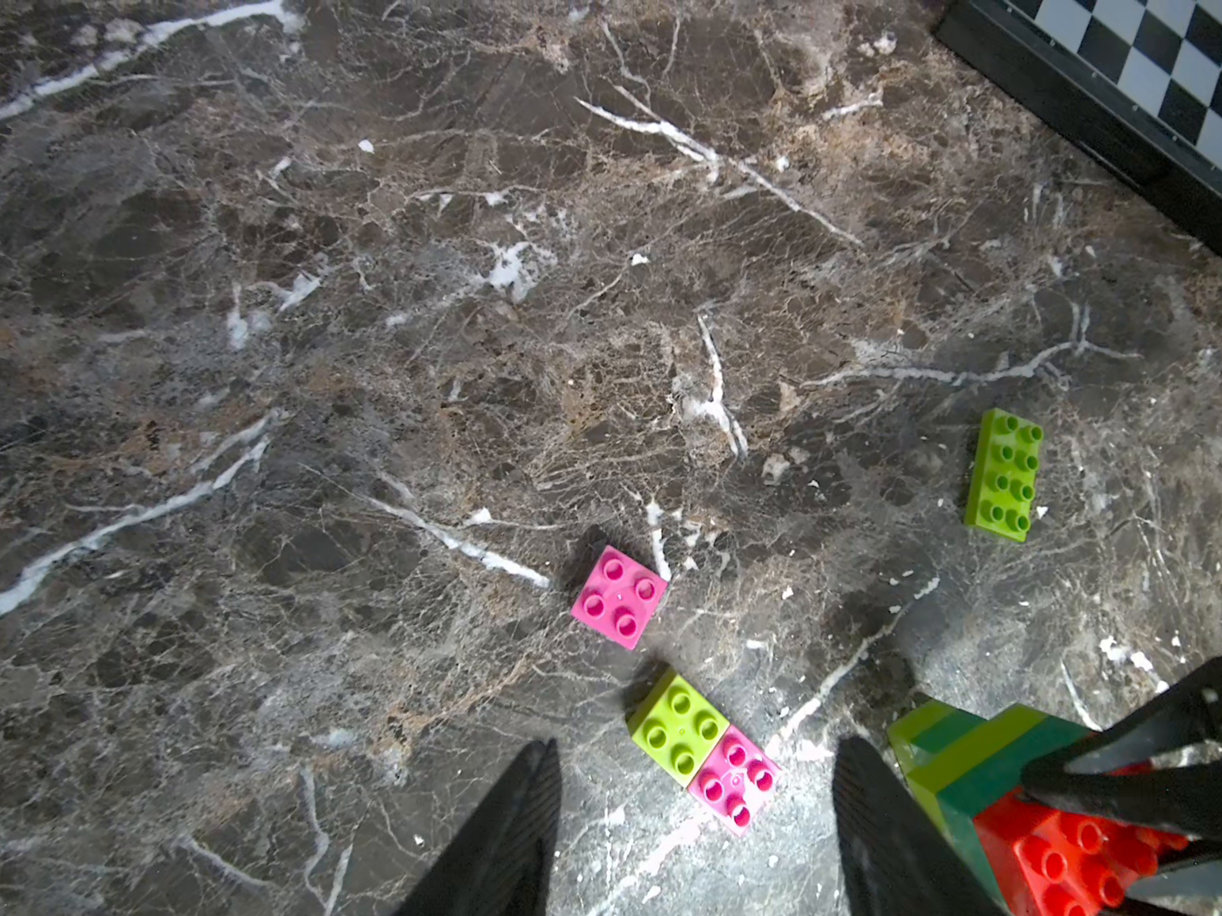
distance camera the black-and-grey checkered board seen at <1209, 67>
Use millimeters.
~341 millimeters
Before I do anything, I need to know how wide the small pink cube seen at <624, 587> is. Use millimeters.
~31 millimeters
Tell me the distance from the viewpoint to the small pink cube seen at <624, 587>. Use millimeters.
~231 millimeters
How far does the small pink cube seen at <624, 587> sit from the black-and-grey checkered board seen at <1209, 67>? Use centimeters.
~47.6 centimeters
